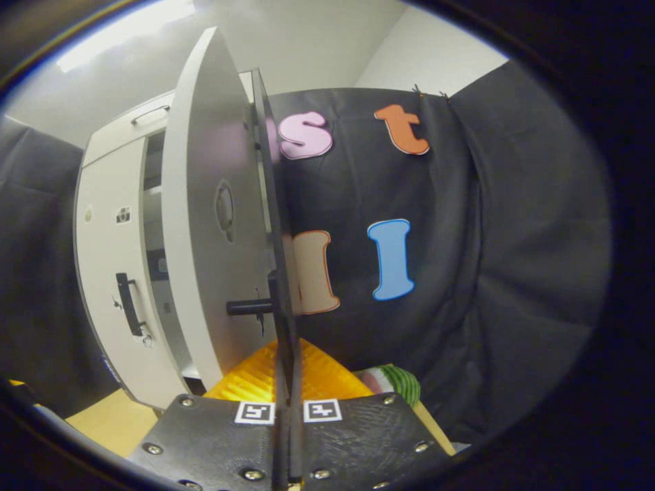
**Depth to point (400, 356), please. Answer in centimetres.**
84.0

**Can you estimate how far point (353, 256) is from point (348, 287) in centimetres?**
13.1

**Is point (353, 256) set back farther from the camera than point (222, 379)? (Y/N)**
Y.

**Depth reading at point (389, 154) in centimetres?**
76.5

